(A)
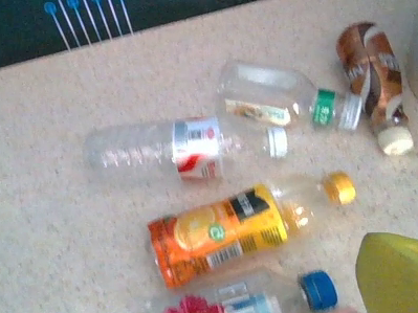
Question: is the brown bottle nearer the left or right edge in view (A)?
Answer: right

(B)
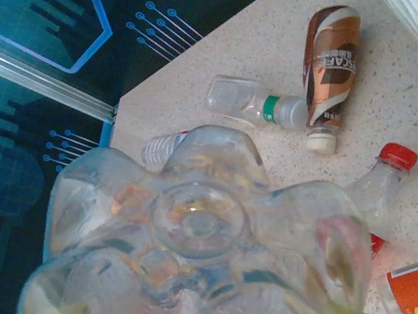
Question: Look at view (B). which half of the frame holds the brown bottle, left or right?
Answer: right

